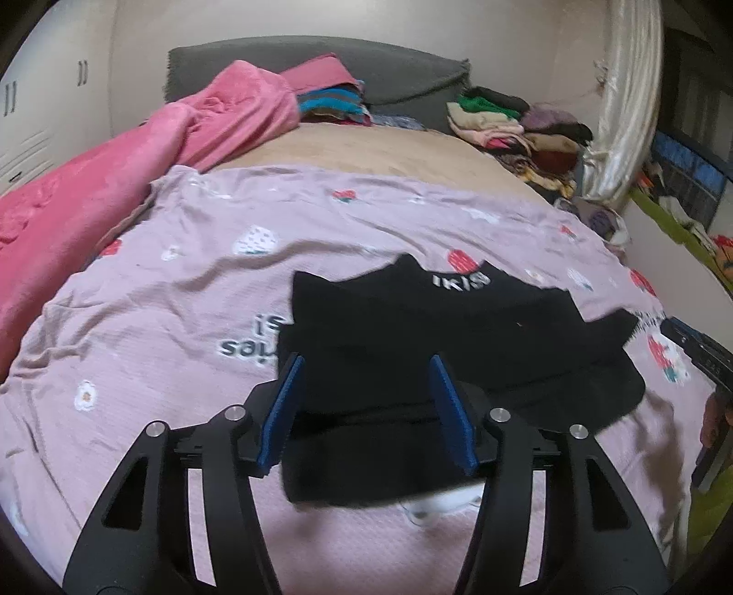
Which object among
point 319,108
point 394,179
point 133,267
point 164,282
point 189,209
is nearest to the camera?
point 164,282

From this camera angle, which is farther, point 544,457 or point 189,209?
point 189,209

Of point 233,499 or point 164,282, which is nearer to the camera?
point 233,499

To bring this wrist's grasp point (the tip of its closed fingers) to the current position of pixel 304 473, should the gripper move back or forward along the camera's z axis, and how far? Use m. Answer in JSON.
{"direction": "forward", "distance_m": 0.027}

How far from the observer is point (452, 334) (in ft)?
0.893

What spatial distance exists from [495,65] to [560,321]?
237.6 centimetres

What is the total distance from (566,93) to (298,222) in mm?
2662

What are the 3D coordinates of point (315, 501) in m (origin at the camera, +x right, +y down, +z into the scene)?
(-0.035, 0.146, 0.153)

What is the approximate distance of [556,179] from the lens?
1.470 meters

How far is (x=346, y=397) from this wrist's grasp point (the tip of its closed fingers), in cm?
8.1

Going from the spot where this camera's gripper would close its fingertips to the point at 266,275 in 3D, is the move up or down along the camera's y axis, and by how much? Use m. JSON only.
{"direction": "up", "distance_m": 0.052}

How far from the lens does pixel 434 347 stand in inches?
9.98

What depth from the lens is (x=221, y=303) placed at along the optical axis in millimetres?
263

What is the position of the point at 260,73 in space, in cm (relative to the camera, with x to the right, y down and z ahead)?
(-50.8, -105.2, 98.9)

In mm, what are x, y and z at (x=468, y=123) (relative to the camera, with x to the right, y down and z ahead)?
(647, -1058, 1472)

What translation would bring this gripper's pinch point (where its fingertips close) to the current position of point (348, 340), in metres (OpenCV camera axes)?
(-0.014, 0.007, 0.107)

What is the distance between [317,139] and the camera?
3.278 feet

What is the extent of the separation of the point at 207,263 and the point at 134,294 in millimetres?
99

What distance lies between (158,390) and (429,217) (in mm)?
492

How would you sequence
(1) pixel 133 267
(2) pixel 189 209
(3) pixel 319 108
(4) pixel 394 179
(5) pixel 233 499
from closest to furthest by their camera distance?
(5) pixel 233 499
(1) pixel 133 267
(2) pixel 189 209
(4) pixel 394 179
(3) pixel 319 108

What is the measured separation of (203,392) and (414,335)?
7.84 inches

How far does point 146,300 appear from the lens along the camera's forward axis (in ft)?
0.784

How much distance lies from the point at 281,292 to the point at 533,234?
0.546 m

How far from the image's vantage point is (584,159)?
53.71 inches

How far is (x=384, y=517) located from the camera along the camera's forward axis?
14.9 cm

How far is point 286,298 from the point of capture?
0.292m
